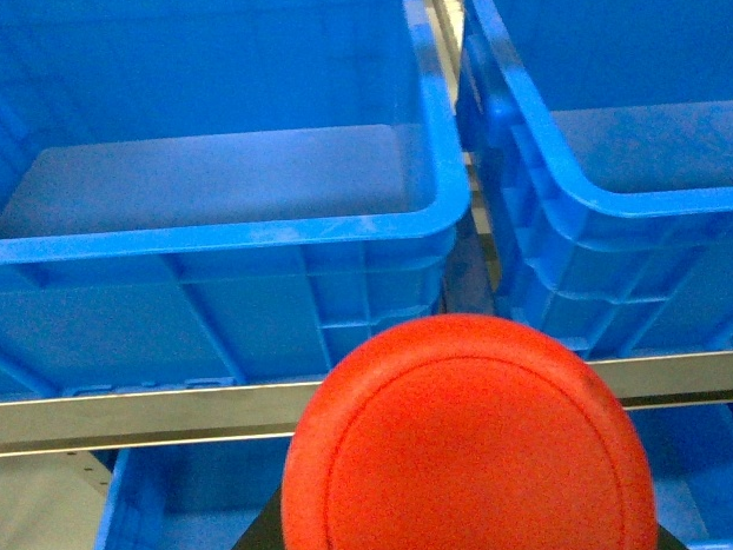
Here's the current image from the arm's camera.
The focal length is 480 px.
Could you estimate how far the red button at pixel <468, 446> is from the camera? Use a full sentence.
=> The red button at pixel <468, 446> is at a depth of 71 mm.
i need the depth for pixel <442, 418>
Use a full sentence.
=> Pixel <442, 418> sits 72 mm from the camera.
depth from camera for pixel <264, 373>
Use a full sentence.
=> In camera coordinates, pixel <264, 373> has a depth of 319 mm.
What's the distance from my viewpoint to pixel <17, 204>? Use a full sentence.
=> In camera coordinates, pixel <17, 204> has a depth of 482 mm.
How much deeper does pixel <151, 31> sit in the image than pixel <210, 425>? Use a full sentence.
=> The depth offset of pixel <151, 31> relative to pixel <210, 425> is 81 mm.
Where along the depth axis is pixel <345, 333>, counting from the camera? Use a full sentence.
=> From the lens, pixel <345, 333> is about 280 mm away.
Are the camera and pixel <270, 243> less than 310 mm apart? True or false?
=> true
